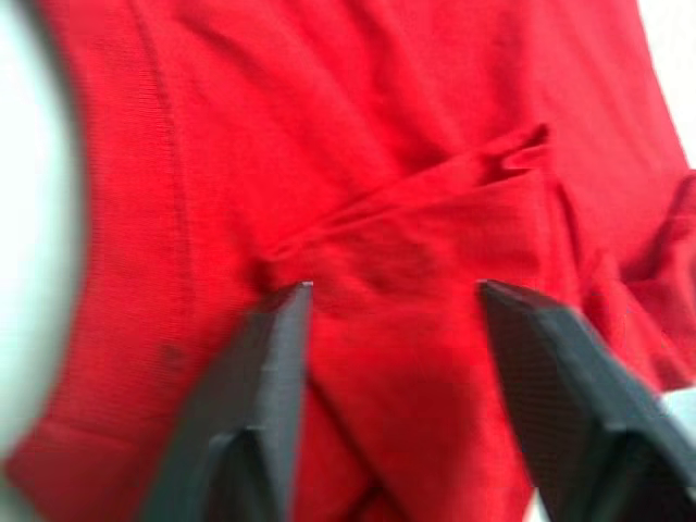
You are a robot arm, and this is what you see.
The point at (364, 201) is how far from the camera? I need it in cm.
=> 10.8
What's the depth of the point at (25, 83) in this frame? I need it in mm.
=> 81
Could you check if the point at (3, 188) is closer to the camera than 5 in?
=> Yes
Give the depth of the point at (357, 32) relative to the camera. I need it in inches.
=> 4.7
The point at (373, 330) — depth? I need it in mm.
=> 103
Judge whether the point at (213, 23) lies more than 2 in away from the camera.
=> Yes
